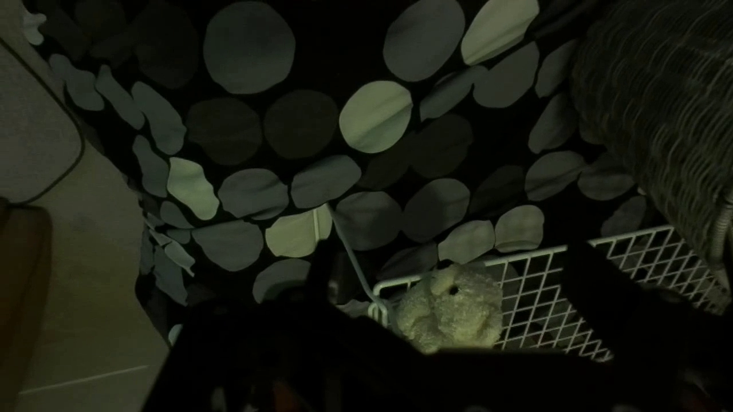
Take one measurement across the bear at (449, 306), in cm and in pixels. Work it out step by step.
True size ≈ 10.0 cm
Edge pixels: (396, 312), (502, 302)
Size in the image = √((502 − 396)² + (312 − 302)²) = 106 px
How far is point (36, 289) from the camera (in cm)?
117.8
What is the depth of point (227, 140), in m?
0.439
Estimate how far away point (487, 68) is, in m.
0.459
